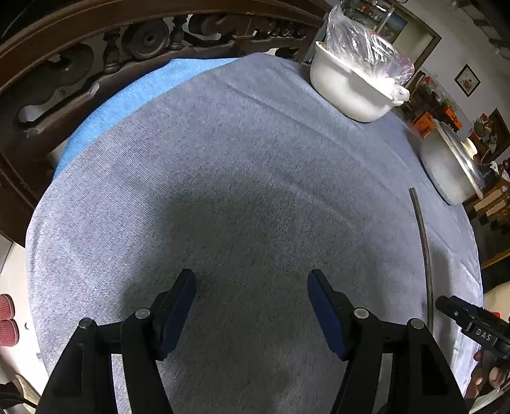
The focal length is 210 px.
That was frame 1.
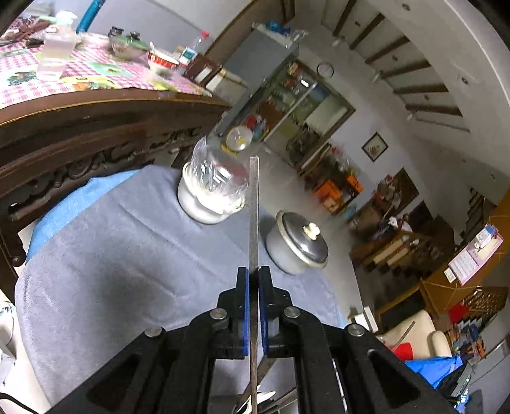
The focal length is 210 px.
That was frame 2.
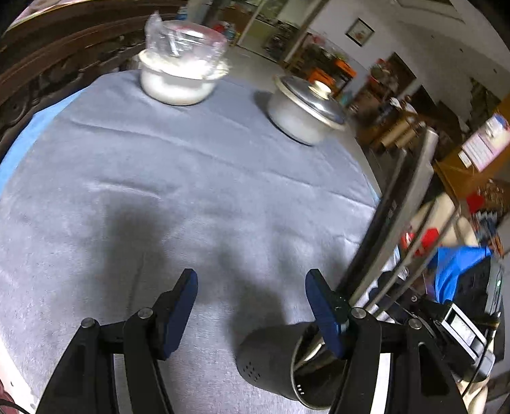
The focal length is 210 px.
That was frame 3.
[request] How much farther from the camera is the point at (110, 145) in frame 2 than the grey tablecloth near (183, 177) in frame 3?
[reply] 65 mm
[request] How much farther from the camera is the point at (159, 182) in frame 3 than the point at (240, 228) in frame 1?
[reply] 109 mm
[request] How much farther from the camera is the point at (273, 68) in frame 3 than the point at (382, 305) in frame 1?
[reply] 3085 mm
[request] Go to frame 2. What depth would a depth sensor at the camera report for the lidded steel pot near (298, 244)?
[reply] 564 mm
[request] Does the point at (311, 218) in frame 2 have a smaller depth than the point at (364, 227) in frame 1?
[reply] No
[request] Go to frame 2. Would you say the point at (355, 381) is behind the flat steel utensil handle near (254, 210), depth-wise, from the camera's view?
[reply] No
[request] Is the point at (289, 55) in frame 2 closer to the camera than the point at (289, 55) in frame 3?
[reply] Yes
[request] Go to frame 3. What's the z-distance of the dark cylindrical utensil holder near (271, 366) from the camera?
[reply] 130 mm
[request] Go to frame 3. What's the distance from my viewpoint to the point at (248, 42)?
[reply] 3490 mm
